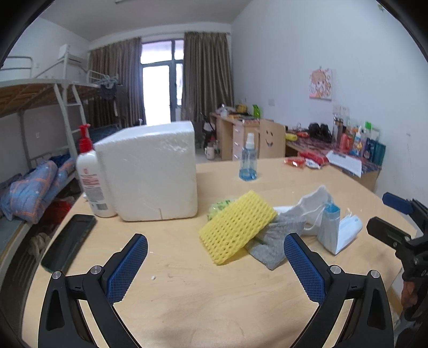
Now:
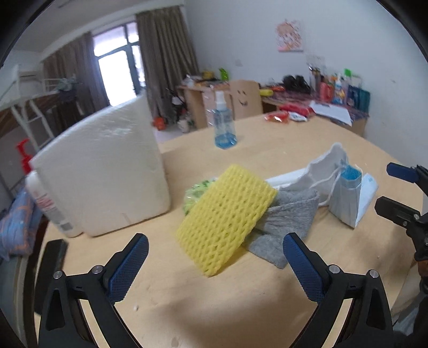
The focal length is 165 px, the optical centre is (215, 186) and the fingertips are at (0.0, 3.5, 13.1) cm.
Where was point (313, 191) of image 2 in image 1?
[302, 217]
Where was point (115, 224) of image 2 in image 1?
[148, 216]
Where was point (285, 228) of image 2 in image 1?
[278, 240]
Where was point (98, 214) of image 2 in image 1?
[138, 204]
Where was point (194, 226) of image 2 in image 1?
[215, 227]
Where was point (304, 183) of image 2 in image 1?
[297, 212]
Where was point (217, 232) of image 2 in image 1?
[231, 233]
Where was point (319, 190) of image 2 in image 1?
[308, 219]
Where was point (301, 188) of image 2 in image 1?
[295, 215]
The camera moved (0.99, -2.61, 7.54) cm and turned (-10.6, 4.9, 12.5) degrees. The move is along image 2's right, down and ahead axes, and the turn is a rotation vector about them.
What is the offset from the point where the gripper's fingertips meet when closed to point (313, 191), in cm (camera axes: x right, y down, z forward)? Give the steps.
Match in image 1: (302, 217)
Lens distortion: too large to triangulate
Depth by eye ≈ 14.3 cm
Right of the camera ≈ 9.7 cm
Down from the camera ≈ 0.5 cm
Offset = (right, down, depth) − fingertips = (9.7, 0.5, 14.3) − (0.0, 3.5, 13.1) = (9.7, -3.0, 1.2) cm
Is that point where the fingertips would close? no
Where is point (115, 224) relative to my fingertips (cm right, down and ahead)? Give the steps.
Match in image 1: (148, 216)
Lens distortion: too large to triangulate
Depth by eye ≈ 20.8 cm
Right of the camera ≈ -14.9 cm
Down from the camera ≈ 5.7 cm
Offset = (right, down, depth) − fingertips = (-14.9, 5.7, 20.8) − (0.0, 3.5, 13.1) = (-14.9, 2.2, 7.7) cm
Is that point where the fingertips would close? no
